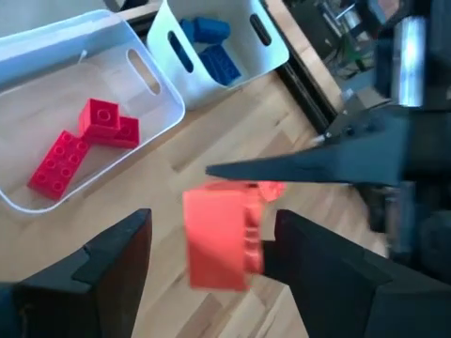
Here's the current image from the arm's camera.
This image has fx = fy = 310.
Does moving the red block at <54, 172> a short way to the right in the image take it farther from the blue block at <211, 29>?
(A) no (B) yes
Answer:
A
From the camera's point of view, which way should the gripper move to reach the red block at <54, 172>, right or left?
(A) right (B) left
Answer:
B
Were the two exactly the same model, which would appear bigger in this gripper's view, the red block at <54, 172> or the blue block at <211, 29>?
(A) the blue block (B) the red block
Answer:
B
